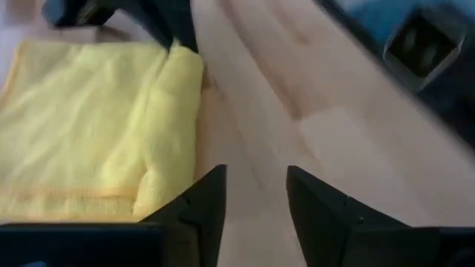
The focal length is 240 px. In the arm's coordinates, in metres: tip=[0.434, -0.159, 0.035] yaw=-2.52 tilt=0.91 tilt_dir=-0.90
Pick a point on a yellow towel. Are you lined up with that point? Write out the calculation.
Yellow towel: at (96, 126)
Going straight down, the gripper lands at: (260, 203)
Offset right in the image ≈ -0.119 m
Offset up in the image ≈ 0.058 m
Image right, in the arm's axes = (cos(yaw), sin(yaw)) = (cos(-2.52), sin(-2.52)) = (-0.813, -0.582)
Image up, in the arm's axes = (-sin(yaw), cos(yaw)) = (0.582, -0.813)
Move = offset right × image right + offset up × image up = -0.119 × (-0.813, -0.582) + 0.058 × (0.582, -0.813) = (0.131, 0.022) m
Target = tip + move = (0.434, -0.159) + (0.131, 0.022) = (0.565, -0.137) m
Distance to move = √(0.131² + 0.022²) = 0.133 m
Lined up (within 0.02 m)? 0.133 ≥ 0.02, so no
